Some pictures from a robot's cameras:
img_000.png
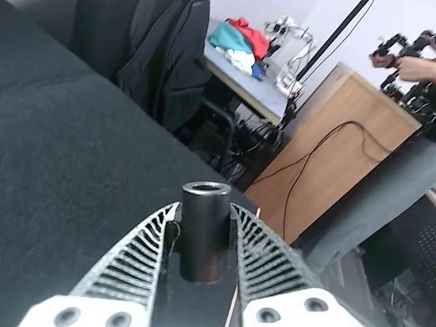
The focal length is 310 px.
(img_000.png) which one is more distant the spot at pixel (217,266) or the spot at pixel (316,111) the spot at pixel (316,111)
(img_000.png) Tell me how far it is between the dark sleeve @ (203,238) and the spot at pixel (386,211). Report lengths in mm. approx. 1163mm
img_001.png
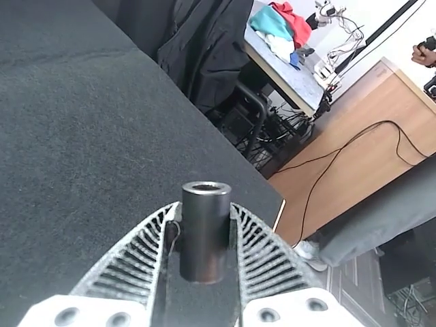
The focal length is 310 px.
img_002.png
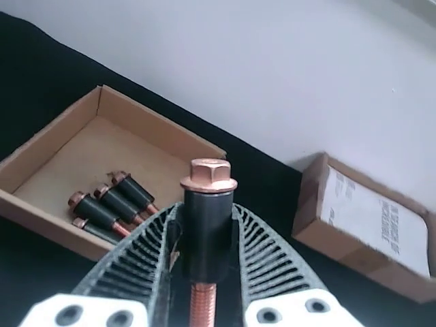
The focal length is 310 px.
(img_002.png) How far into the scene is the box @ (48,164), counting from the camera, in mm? approx. 299mm
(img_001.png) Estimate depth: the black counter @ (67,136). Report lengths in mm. approx. 253mm
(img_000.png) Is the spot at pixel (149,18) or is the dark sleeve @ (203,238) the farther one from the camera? the spot at pixel (149,18)
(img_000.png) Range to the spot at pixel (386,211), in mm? approx. 1111mm
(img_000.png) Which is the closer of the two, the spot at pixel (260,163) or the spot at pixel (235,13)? the spot at pixel (260,163)
